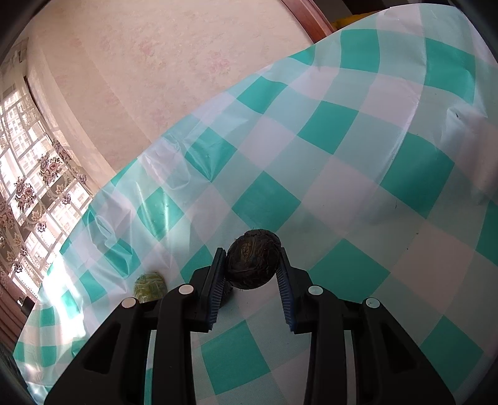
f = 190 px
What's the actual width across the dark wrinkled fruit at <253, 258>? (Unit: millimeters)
Probably around 30 mm.
